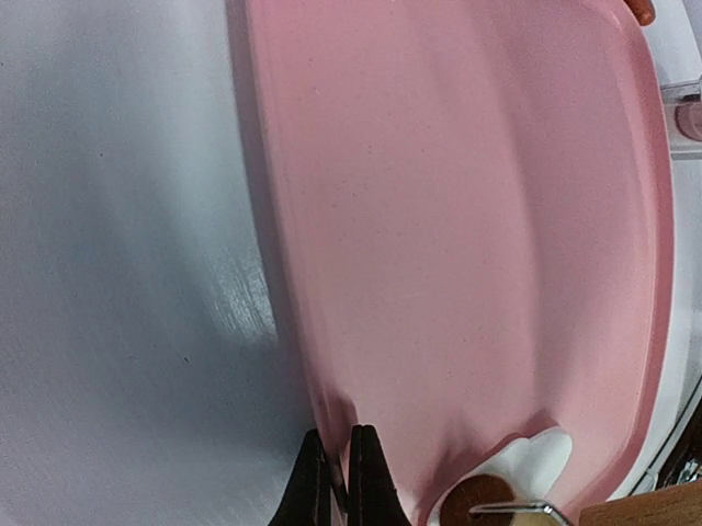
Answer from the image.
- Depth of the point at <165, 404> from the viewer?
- about 7.9cm
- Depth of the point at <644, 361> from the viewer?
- about 17.0cm
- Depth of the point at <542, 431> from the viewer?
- about 13.3cm
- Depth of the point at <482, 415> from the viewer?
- about 11.6cm
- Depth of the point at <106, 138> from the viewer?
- about 6.9cm
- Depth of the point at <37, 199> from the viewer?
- about 6.4cm
